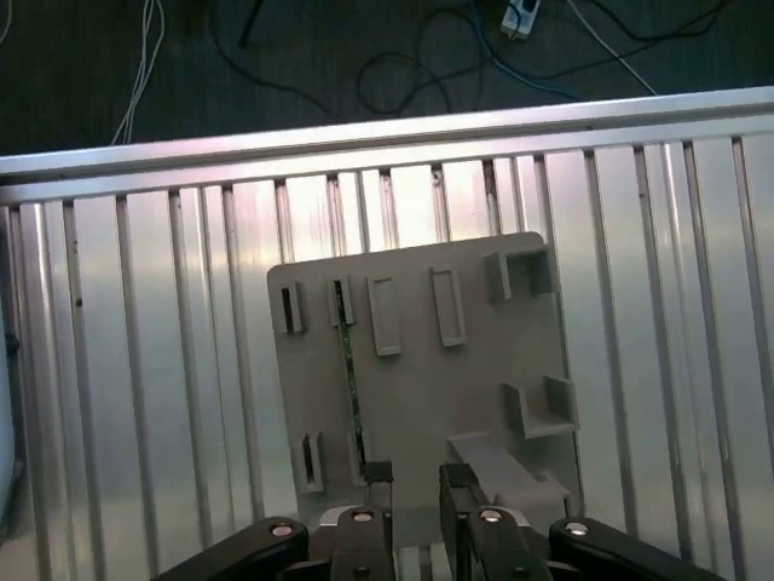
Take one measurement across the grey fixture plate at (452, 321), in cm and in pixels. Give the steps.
Actual size ≈ 20.6 cm
Opposite edges: (286, 413), (565, 375)
Size in pixels = √((565 - 286)² + (413 - 375)²) = 282 px
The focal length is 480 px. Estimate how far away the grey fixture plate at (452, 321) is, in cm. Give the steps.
Distance from the camera = focal length × actual size / size in pixels = 480 × 20.6 / 282 = 35.1 cm
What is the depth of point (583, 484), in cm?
35.7
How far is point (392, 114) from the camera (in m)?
1.190
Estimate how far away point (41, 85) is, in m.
1.186
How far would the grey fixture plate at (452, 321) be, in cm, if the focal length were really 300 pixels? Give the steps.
Distance from the camera = focal length × actual size / size in pixels = 300 × 20.6 / 282 = 21.9 cm
